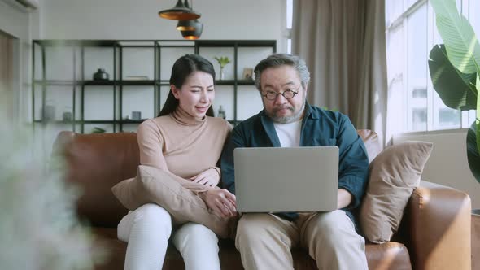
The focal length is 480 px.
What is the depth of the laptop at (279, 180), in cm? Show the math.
Endpoints: (234, 180), (338, 179)
Real span ≈ 32.4 cm
Apparent span = √((338 - 234)² + (180 - 179)²) = 104 px
Depth = focal length · real span / apparent span = 480 · 32.4 / 104 = 149.5 cm
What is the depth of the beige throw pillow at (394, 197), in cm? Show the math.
Endpoints: (407, 141), (369, 241)
Real span ≈ 38.6 cm
Apparent span = √((407 - 369)² + (241 - 141)²) = 107 px
Depth = focal length · real span / apparent span = 480 · 38.6 / 107 = 173.2 cm
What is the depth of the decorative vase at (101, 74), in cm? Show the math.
Endpoints: (92, 75), (109, 75)
Real span ≈ 20.0 cm
Apparent span = 109 - 92 = 17 px
Depth = focal length · real span / apparent span = 480 · 20.0 / 17 = 564.7 cm
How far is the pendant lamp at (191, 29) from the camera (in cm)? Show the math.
Endpoints: (177, 29), (202, 29)
Real span ≈ 24.6 cm
Apparent span = 202 - 177 = 25 px
Depth = focal length · real span / apparent span = 480 · 24.6 / 25 = 472.3 cm
